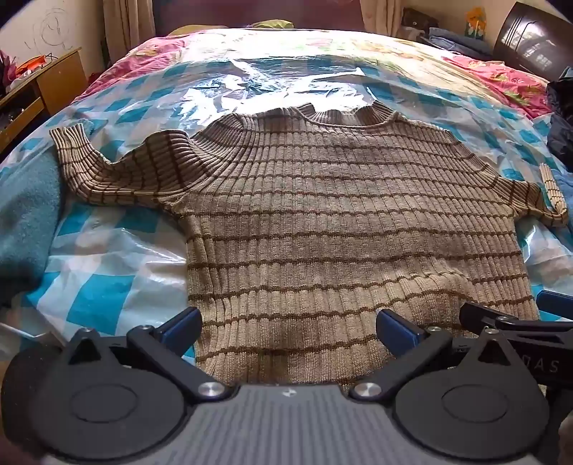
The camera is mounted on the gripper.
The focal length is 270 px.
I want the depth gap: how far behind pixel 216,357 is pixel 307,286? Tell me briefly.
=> The gap is 3.9 cm.
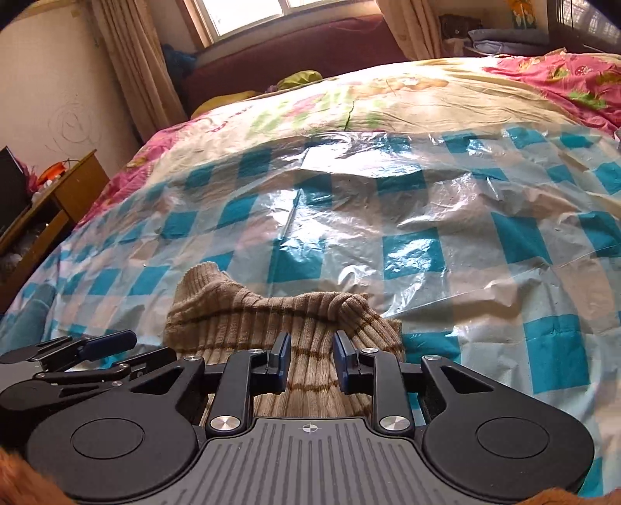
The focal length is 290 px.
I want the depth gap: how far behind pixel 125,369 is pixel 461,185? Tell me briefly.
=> The gap is 11.8 cm.
